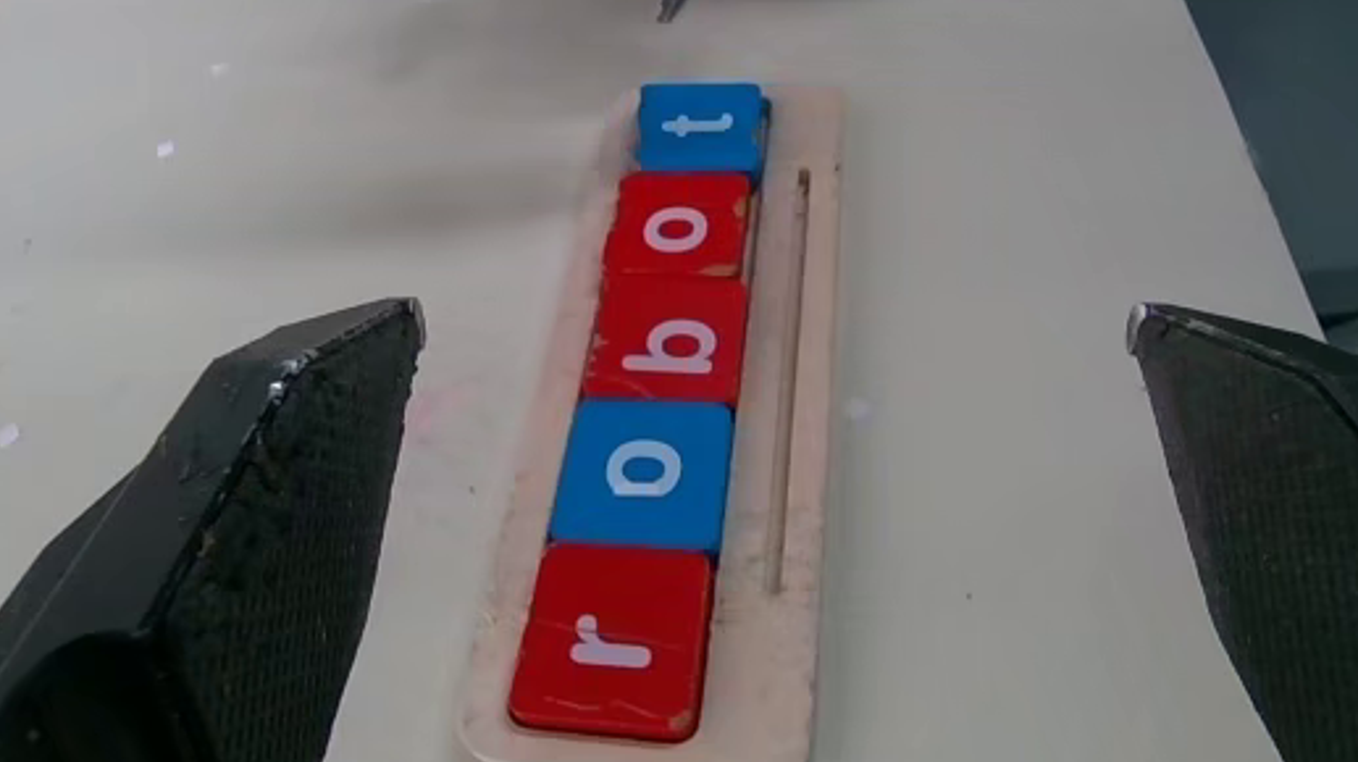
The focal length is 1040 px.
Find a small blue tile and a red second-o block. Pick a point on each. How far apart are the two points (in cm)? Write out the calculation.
Small blue tile: pixel (644, 479), depth ~ 19.3 cm
Red second-o block: pixel (668, 340), depth ~ 21.2 cm
Offset across the image ~ 2.5 cm
Depth offset = 21.2 - 19.3 = 1.9 cm
Straight-line distance = sqrt(offset across the image**2 + depth offset**2) = sqrt(2.5**2 + 1.9**2) = 3.1 cm
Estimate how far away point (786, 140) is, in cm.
25.2
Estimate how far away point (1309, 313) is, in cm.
20.9
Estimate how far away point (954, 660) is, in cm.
17.1
